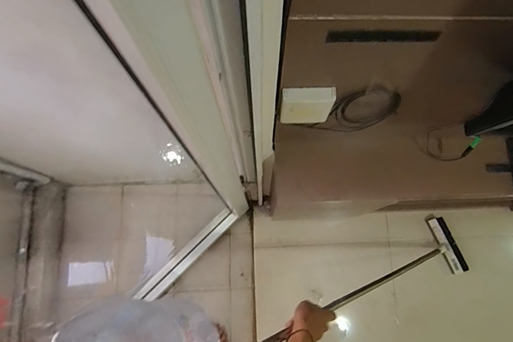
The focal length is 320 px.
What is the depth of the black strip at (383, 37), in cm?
40.1
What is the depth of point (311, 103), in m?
0.54
